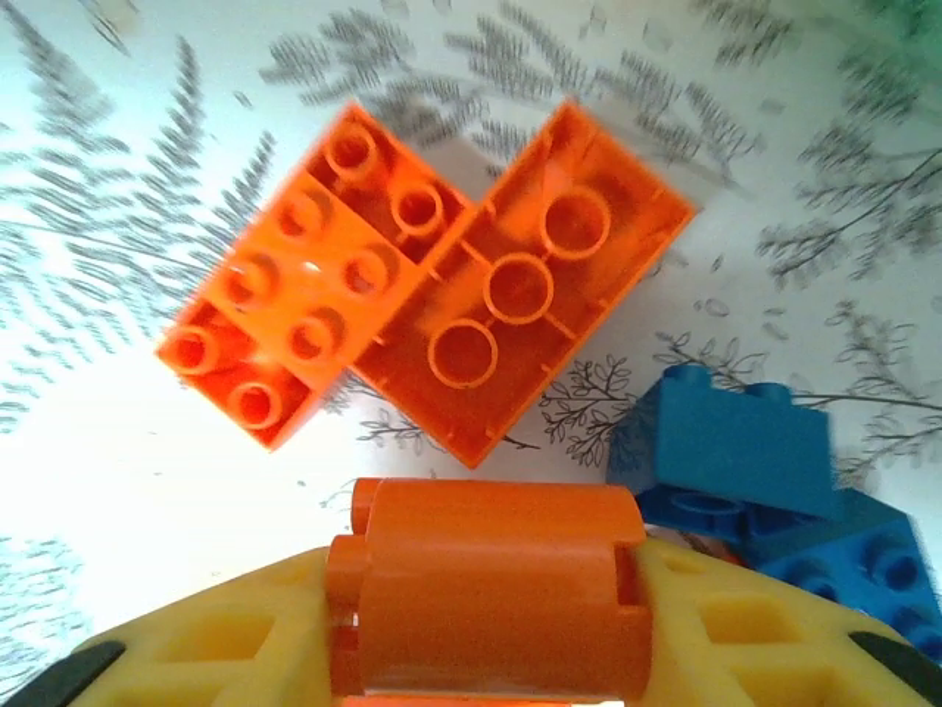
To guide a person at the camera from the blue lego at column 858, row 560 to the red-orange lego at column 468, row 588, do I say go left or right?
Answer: left
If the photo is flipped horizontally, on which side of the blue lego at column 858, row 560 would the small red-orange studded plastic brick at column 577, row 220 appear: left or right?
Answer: right
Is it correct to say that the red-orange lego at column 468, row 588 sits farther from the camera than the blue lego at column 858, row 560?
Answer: no
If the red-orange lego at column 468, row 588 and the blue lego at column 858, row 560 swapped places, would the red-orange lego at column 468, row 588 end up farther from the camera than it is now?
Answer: yes
